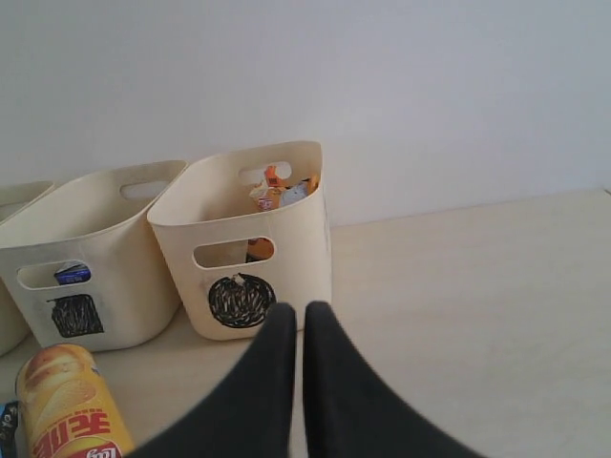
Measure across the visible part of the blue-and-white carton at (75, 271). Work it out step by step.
Physical span ≈ 3.5 cm
Edge pixels: (54, 275), (88, 270)
Span in the image = √((88 − 54)² + (275 − 270)²) = 34 px
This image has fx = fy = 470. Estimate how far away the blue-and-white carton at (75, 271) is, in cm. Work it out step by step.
Depth = focal length × physical span ÷ span in the image = 470 × 3.5 ÷ 34 = 48.4 cm
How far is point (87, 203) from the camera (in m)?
0.67
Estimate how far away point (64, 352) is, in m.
0.43
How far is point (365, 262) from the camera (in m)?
0.60
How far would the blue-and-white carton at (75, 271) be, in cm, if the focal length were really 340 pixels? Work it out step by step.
Depth = focal length × physical span ÷ span in the image = 340 × 3.5 ÷ 34 = 35.0 cm
